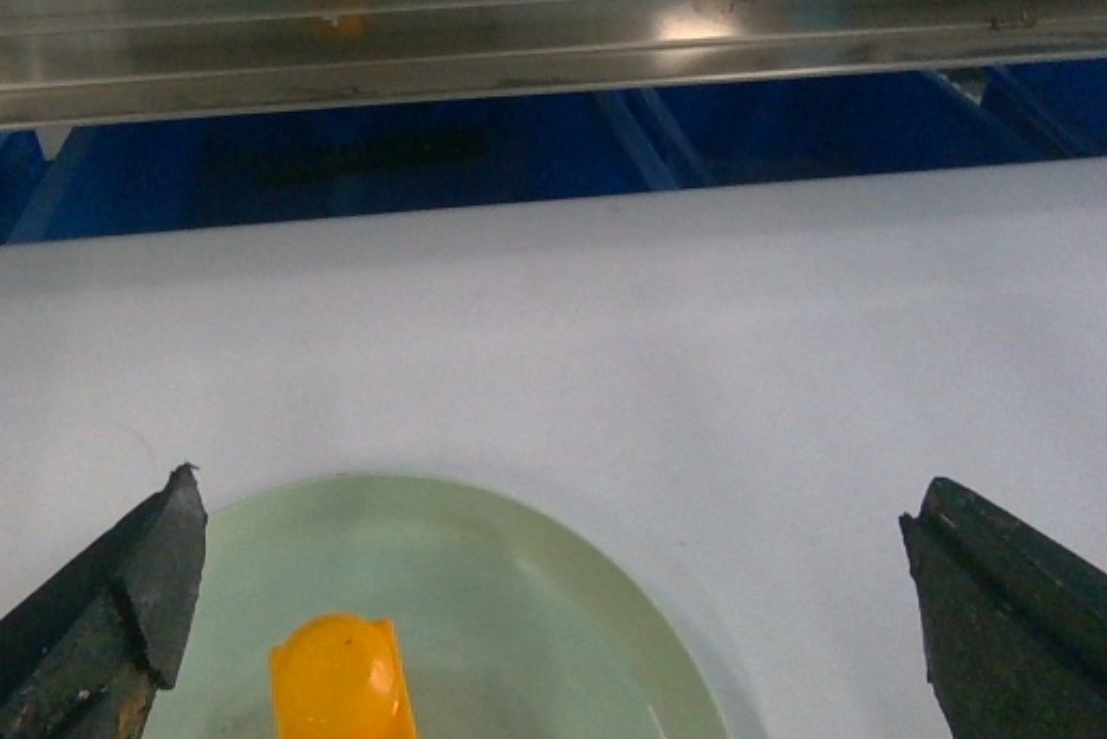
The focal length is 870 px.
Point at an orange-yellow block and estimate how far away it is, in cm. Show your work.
Position in the image: (343, 712)
Endpoints: (279, 733), (413, 715)
Span in the image = sqrt((413 - 279)^2 + (733 - 715)^2) = 135 px
Real span: about 2.9 cm
Depth = focal length * real span / span in the image = 870 * 2.9 / 135 = 18.7 cm
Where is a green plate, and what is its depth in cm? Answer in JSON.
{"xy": [564, 705], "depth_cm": 23.1}
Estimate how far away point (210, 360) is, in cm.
31.9
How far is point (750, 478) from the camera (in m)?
0.289
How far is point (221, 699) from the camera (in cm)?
23.0
